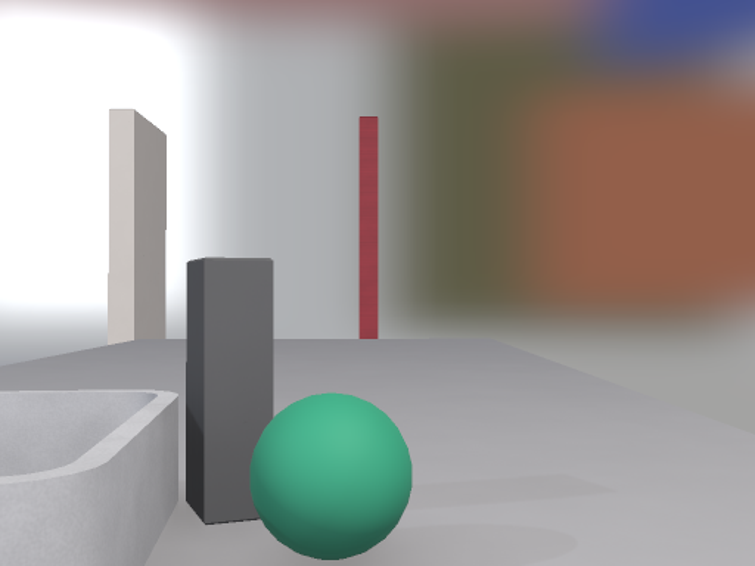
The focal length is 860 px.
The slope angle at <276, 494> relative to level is 88°.
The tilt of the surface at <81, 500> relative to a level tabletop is 90°.
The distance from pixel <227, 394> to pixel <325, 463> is 67 millimeters.
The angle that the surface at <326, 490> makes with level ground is 90°.
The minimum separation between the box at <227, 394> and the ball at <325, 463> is 23 millimeters.
